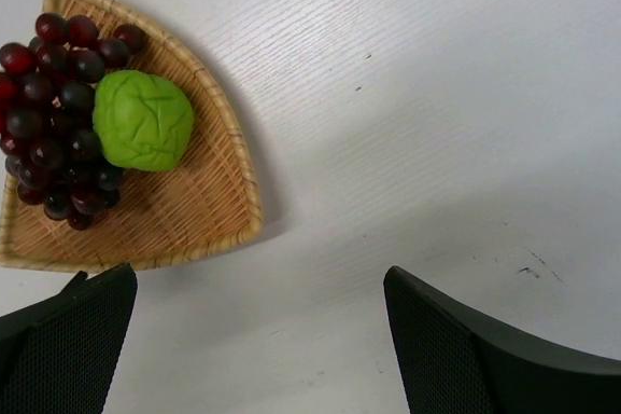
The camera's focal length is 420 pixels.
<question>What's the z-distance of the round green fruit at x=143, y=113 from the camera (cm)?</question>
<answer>26.7 cm</answer>
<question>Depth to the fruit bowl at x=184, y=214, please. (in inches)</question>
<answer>13.4 in</answer>
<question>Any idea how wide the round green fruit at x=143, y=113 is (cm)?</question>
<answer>6.5 cm</answer>
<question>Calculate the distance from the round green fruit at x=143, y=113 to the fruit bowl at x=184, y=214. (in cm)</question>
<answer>9.6 cm</answer>
